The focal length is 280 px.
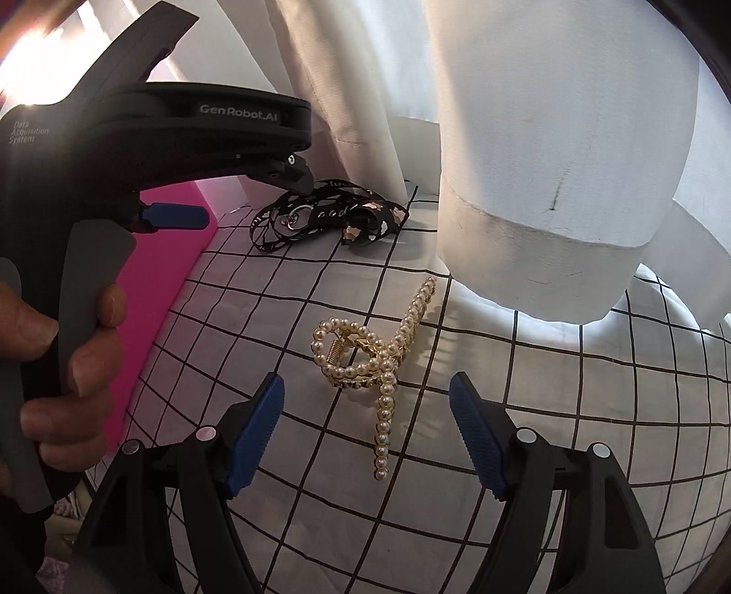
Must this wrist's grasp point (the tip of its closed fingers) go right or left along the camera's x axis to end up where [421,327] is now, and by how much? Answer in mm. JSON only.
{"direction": "right", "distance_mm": 33}

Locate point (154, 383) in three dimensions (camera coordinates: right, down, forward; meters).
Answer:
(-0.201, 0.069, 0.202)

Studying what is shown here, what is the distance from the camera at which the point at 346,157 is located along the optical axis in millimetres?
190

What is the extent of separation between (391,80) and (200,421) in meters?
0.290

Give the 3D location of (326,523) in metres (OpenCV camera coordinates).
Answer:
(-0.023, 0.121, 0.124)

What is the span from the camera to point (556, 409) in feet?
0.423

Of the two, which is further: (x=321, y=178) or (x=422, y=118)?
(x=321, y=178)

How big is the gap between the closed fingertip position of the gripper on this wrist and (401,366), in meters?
0.042

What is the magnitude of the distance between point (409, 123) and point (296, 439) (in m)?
0.242

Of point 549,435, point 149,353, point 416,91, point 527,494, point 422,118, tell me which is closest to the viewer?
point 527,494

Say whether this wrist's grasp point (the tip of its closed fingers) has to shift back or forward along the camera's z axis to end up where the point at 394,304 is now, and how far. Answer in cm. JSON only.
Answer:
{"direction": "forward", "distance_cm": 6.1}

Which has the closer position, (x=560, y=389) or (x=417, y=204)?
(x=560, y=389)

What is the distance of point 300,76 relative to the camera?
15.1 cm

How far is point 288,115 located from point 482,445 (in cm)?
13.2

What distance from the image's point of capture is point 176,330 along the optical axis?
0.228 m

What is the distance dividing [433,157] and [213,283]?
23.6 centimetres

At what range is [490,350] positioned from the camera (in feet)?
0.519

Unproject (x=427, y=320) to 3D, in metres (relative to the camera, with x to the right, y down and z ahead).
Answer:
(0.038, 0.007, 0.178)

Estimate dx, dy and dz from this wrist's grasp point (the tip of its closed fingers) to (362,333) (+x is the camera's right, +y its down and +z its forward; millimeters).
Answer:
(-4, -23, 33)

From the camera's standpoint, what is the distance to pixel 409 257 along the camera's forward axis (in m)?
0.207

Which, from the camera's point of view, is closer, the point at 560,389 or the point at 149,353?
the point at 560,389

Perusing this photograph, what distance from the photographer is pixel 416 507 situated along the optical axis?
121 millimetres

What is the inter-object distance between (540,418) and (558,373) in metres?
0.031

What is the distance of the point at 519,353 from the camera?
15.2 cm

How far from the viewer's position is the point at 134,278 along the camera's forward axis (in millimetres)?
176

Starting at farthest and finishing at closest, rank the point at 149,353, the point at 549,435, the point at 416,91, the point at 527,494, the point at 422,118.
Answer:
the point at 149,353 > the point at 422,118 > the point at 416,91 > the point at 549,435 > the point at 527,494

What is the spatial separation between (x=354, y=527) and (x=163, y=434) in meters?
0.175
